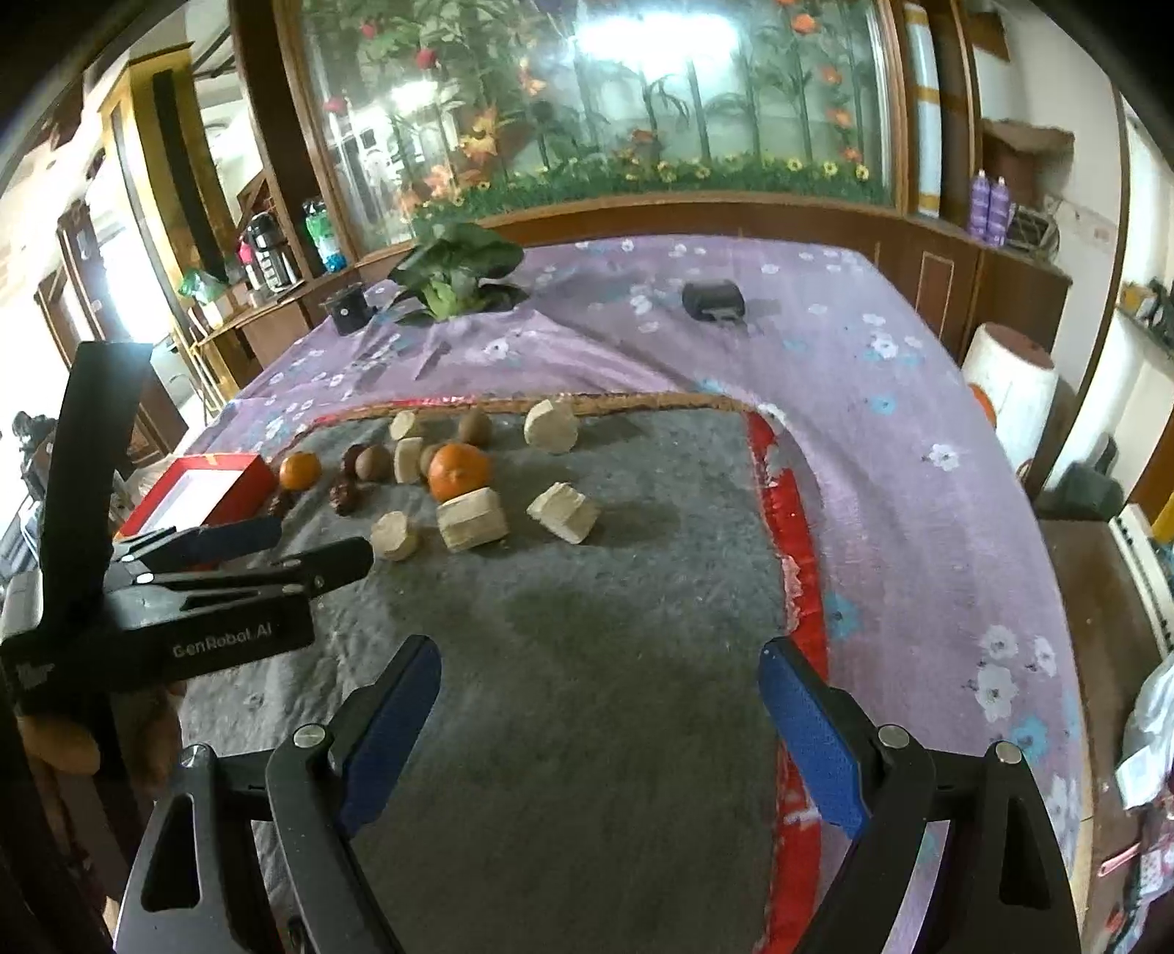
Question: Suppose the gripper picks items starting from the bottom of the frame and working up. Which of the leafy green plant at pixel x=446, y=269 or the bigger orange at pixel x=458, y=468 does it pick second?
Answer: The leafy green plant.

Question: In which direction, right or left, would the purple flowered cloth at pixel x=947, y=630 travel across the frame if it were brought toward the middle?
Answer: Left.

